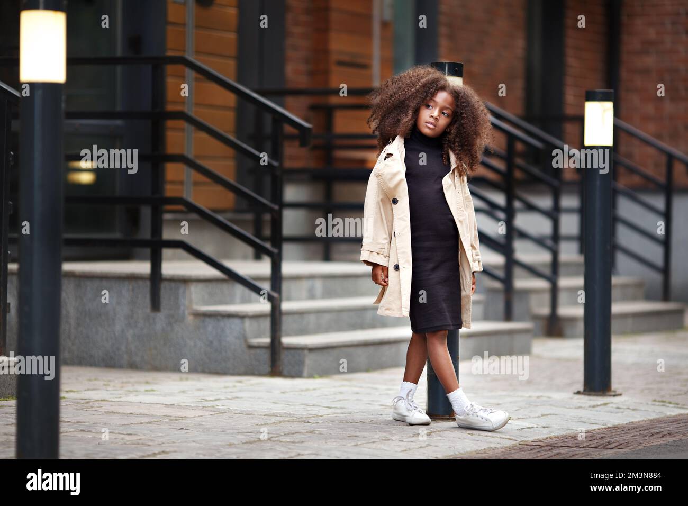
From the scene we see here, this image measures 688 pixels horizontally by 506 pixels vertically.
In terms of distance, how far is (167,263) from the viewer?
9.52 meters

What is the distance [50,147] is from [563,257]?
334 inches

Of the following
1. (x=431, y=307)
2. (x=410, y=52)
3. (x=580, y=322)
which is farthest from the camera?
(x=410, y=52)

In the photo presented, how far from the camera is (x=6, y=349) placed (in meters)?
6.71

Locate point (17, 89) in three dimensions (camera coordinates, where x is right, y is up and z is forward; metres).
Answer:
(-2.37, 1.19, 9.15)

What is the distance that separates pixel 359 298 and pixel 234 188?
61.7 inches

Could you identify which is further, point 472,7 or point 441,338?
point 472,7

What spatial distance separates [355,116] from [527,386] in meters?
4.78

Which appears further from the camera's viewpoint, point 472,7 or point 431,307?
point 472,7

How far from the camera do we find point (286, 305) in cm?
852

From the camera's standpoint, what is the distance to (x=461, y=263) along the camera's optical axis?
5.99 m

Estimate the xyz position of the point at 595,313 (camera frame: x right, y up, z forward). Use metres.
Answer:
(1.43, -0.35, 7.20)

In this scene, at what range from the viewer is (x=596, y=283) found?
718cm

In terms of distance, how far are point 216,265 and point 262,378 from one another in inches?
30.3

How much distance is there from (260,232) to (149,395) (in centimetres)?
345

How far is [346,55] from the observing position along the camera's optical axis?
11688 mm

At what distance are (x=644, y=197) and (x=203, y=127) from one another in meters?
7.39

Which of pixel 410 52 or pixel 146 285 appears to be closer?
pixel 146 285

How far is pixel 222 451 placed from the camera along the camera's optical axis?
16.6 feet

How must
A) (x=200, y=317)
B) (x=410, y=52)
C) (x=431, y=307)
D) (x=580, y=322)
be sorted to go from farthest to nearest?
1. (x=410, y=52)
2. (x=580, y=322)
3. (x=200, y=317)
4. (x=431, y=307)

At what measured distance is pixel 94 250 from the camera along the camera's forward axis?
962cm

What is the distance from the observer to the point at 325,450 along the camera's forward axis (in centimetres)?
516

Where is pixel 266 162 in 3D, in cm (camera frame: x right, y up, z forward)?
(-49, 57, 798)
